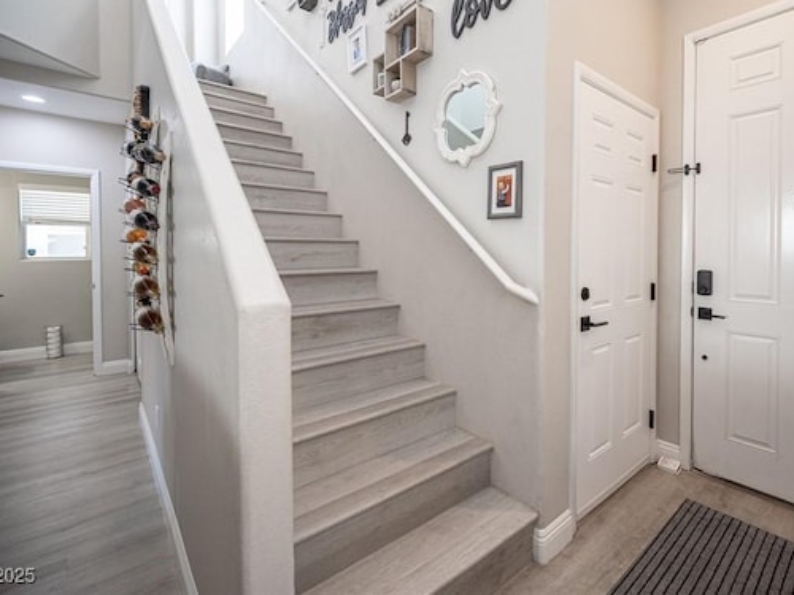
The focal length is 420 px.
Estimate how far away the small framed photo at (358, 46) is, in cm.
279.3
